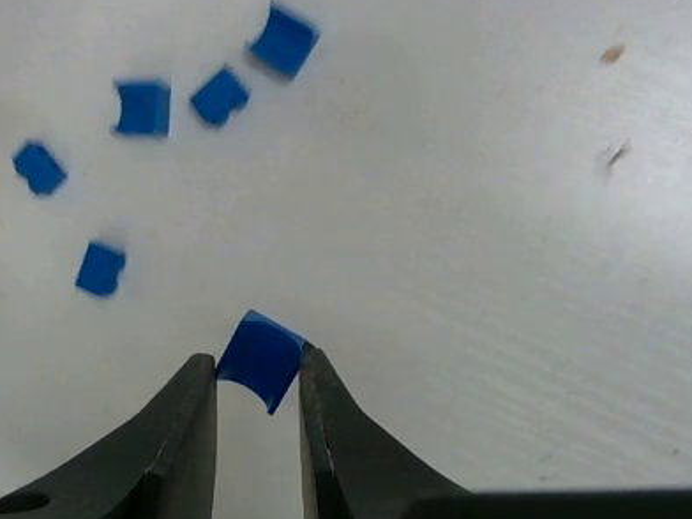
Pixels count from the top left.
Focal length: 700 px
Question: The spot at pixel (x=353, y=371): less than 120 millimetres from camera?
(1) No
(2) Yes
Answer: 1

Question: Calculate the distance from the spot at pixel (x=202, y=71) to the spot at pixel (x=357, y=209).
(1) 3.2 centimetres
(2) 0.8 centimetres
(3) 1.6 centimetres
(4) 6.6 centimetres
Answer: 4

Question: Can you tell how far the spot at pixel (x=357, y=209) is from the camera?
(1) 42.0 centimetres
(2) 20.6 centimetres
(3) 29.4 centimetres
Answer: 2

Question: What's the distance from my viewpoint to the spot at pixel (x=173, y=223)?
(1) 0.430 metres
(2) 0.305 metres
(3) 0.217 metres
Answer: 3

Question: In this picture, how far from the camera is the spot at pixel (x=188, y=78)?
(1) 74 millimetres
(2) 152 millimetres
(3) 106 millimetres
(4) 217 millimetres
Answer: 4

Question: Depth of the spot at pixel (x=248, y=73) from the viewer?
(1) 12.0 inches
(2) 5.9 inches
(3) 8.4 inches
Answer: 3

